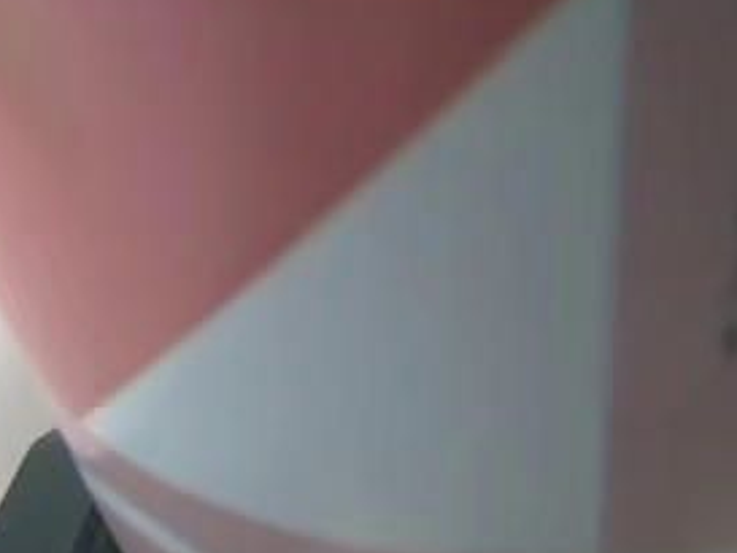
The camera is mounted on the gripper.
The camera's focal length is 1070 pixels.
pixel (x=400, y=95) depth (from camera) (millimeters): 43
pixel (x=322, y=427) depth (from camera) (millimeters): 54
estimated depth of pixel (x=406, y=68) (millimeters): 42
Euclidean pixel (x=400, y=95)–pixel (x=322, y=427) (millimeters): 19
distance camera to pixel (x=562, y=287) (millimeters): 47
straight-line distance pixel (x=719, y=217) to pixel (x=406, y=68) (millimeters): 15
